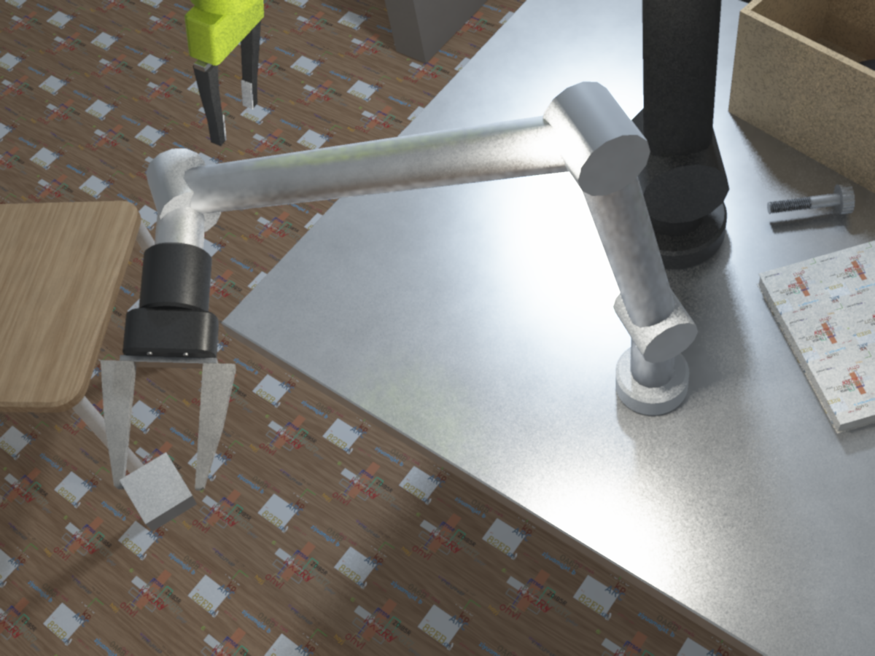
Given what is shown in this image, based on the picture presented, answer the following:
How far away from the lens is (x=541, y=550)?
1.892 m

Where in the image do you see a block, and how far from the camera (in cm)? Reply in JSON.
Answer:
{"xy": [158, 492], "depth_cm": 94.1}

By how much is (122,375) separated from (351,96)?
177.9 cm

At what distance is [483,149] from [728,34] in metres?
0.794

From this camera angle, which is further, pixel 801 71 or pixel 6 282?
pixel 6 282

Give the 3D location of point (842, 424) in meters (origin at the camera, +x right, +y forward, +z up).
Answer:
(0.437, 1.108, -0.104)

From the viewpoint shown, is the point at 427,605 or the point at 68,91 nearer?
the point at 427,605

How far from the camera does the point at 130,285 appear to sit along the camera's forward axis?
2.398m

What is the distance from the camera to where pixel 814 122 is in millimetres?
1292

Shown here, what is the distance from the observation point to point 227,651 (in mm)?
1873

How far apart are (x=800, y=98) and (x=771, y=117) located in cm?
6.7

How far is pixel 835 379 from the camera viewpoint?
1133 mm

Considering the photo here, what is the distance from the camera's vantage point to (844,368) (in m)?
1.138

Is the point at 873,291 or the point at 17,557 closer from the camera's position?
the point at 873,291

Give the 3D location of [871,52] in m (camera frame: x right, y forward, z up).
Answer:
(0.592, 1.401, 0.377)

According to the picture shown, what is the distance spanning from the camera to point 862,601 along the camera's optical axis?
1.017 meters

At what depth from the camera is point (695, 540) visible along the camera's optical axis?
3.531 ft

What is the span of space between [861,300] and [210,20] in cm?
77.9
